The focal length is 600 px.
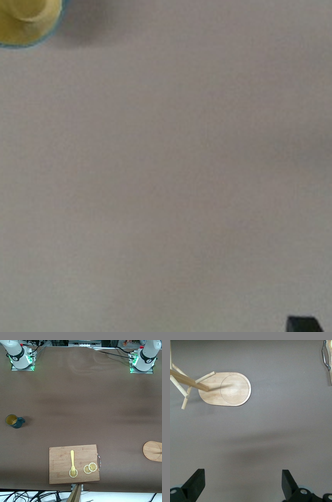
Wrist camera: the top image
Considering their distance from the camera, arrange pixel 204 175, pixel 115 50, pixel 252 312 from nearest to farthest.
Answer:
1. pixel 115 50
2. pixel 204 175
3. pixel 252 312

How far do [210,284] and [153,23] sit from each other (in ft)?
1.00

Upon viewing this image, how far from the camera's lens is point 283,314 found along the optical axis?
715 millimetres

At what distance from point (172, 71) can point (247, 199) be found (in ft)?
0.54

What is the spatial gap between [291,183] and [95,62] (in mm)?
243

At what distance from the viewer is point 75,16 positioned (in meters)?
0.56

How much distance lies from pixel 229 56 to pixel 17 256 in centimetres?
31.8

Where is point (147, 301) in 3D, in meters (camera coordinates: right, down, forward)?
(-0.021, 0.154, 0.698)

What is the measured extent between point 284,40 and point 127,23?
15.4cm

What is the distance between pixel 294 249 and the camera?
67.8 cm

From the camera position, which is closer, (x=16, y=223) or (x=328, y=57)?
(x=328, y=57)

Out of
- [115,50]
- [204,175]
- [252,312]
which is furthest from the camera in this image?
[252,312]

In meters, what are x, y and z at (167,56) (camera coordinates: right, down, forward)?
(0.001, -0.108, 0.580)

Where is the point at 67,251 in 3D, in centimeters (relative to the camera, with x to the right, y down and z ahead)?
(-10.9, 9.2, 66.6)

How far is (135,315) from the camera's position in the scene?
2.315 feet

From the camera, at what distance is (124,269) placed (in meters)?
0.68

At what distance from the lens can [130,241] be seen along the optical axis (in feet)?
2.18

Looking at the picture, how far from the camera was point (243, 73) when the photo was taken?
590mm

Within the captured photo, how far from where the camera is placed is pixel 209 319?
0.71 m

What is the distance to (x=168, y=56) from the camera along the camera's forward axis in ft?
1.90

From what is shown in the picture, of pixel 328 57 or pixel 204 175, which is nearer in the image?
pixel 328 57

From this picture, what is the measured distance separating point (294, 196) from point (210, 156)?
0.340ft

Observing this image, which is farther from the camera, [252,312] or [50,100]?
[252,312]
